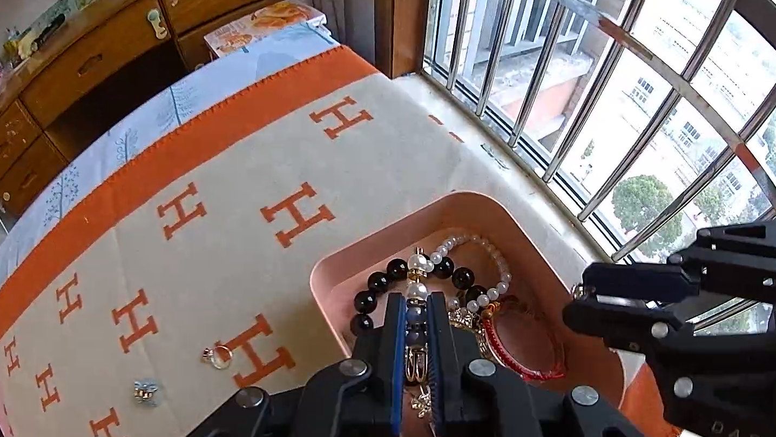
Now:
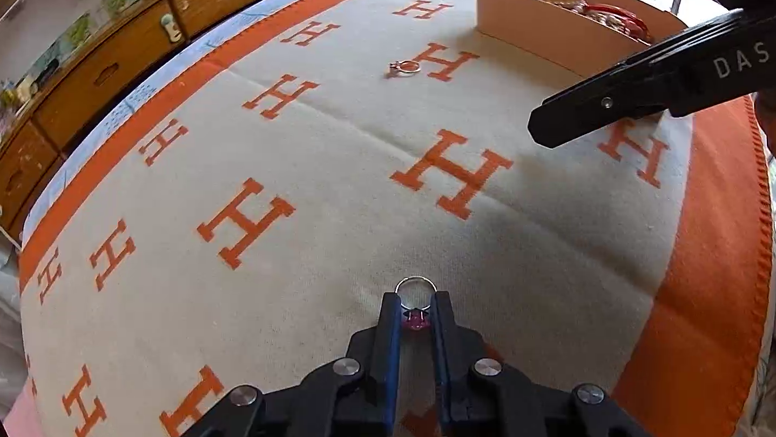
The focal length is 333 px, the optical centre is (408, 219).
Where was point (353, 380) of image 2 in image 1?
on the gripper
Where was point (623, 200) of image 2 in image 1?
out of view
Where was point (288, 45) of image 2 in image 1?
[158, 226]
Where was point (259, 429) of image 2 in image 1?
on the gripper
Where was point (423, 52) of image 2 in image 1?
[246, 331]
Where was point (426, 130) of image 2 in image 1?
out of view
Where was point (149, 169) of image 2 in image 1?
[61, 328]
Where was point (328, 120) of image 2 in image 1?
[155, 388]
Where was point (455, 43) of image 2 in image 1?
[284, 325]
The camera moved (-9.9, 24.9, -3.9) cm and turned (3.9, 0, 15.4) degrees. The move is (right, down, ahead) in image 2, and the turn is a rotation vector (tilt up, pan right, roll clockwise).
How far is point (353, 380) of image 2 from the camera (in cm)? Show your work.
Match in image 1: it moves with the camera, so can't triangulate
Depth by eye: about 7.4 cm
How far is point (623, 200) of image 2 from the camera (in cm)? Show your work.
Match in image 1: out of view, so can't triangulate
Depth by eye: about 14.7 cm
